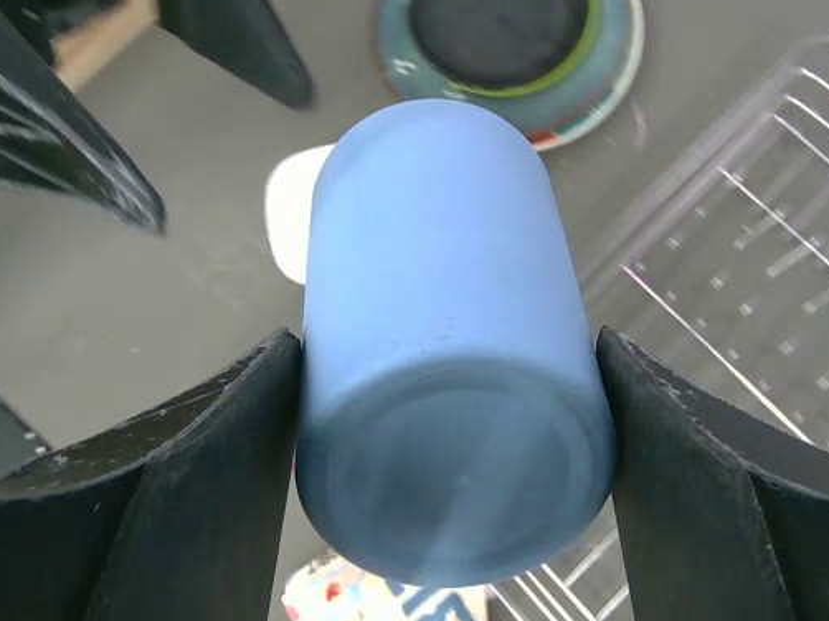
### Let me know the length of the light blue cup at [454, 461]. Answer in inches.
A ruler laid along the light blue cup at [454, 461] would read about 4.8 in.

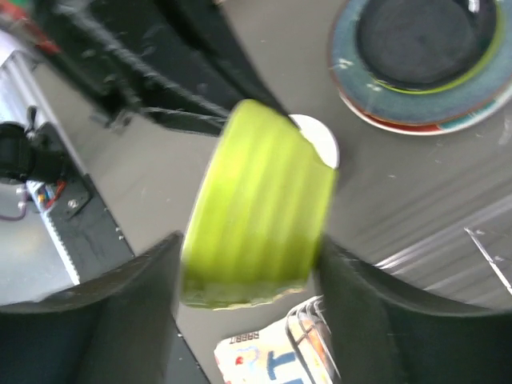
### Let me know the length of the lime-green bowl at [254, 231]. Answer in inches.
A ruler laid along the lime-green bowl at [254, 231] would read about 3.4 in.

